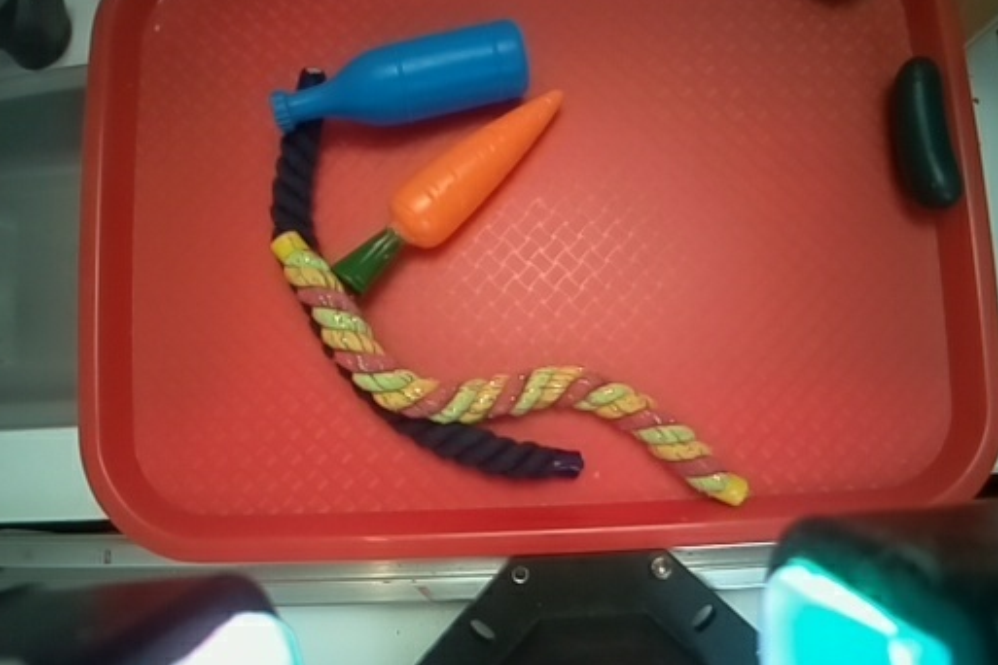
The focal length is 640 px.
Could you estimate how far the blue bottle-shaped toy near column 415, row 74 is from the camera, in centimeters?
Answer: Approximately 26.2 cm.
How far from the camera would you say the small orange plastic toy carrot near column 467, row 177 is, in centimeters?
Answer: Approximately 26.8 cm.
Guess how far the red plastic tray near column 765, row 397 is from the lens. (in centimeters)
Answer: Approximately 28.2 cm.
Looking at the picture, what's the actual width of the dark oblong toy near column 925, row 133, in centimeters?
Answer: Approximately 2.4 cm.
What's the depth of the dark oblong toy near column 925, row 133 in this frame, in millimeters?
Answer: Approximately 273 mm.
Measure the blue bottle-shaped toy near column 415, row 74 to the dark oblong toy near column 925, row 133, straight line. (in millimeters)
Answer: Approximately 223 mm.
